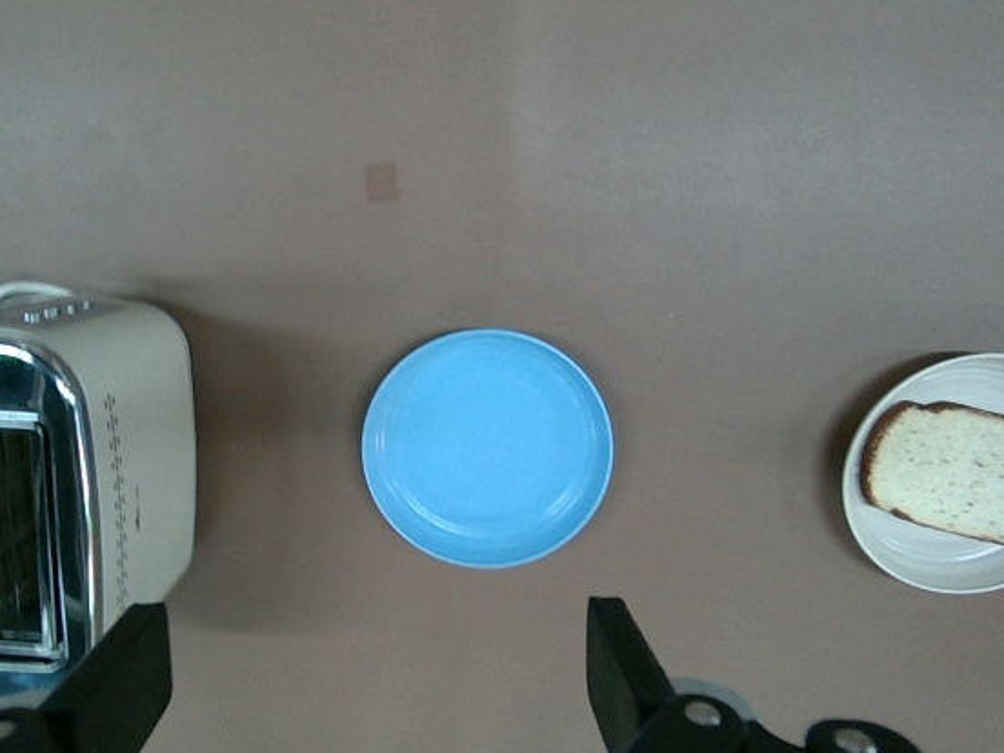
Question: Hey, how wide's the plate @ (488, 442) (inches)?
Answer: 7.9 inches

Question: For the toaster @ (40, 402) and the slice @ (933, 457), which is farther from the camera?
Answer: The slice

